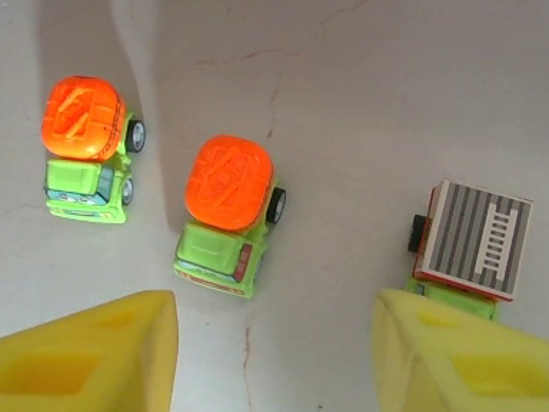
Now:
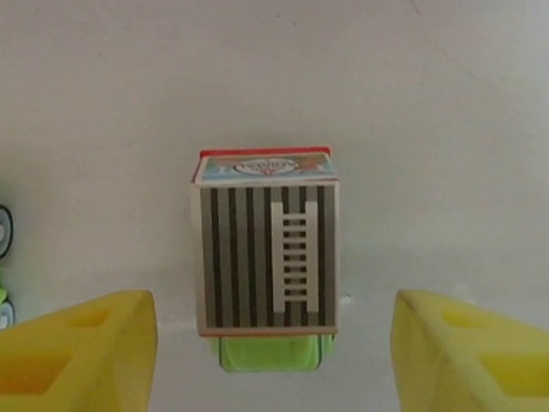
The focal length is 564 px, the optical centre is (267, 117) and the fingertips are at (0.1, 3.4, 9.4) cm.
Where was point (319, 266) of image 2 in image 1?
[510, 251]
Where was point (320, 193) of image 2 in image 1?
[521, 206]
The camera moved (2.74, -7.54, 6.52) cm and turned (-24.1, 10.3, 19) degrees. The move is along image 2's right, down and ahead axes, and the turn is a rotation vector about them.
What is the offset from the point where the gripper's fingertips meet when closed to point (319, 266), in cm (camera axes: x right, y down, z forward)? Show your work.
Match in image 1: (510, 251)
Lens distortion: small
With the camera's turn undone = (510, 251) rotated by (24.1, -10.3, -19) degrees = (391, -54)
Parallax in y = -54 − 266 = -320 px
Pixels from centre = -54 − 117 = -171 px
Depth = (focal length × move down − pixels from centre × move ahead) / parallax = (564 × (-7.54) − (-171) × 6.52) / (-320) = (-4252.56 − (-1114.92)) / (-320) = -3137.64 / (-320) = 9.8 cm
Right of the camera = (x − centre x) × depth / focal length = (319 − 267) × 9.8 / 564 = 0.9 cm
Down from the camera = (y − centre y) × depth / focal length = (266 − 117) × 9.8 / 564 = 2.6 cm
Offset = (right, down, depth) − fingertips = (0.9, 2.6, 9.8) − (0.1, 3.4, 9.4) = (0.8, -0.8, 0.4) cm
If I closed now, would that point be between the fingertips? maybe
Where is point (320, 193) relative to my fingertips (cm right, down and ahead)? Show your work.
Match in image 1: (521, 206)
Lens distortion: small
With the camera's turn undone = (521, 206) rotated by (24.1, -10.3, -19) degrees = (392, -101)
Parallax in y = -101 − 193 = -294 px
Pixels from centre = -101 − 117 = -218 px
Depth = (focal length × move down − pixels from centre × move ahead) / parallax = (564 × (-7.54) − (-218) × 6.52) / (-294) = (-4252.56 − (-1421.36)) / (-294) = -2831.2 / (-294) = 9.6 cm
Right of the camera = (x − centre x) × depth / focal length = (320 − 267) × 9.6 / 564 = 0.9 cm
Down from the camera = (y − centre y) × depth / focal length = (193 − 117) × 9.6 / 564 = 1.3 cm
Offset = (right, down, depth) − fingertips = (0.9, 1.3, 9.6) − (0.1, 3.4, 9.4) = (0.8, -2.1, 0.2) cm
If I closed now, would that point be between the fingertips? maybe
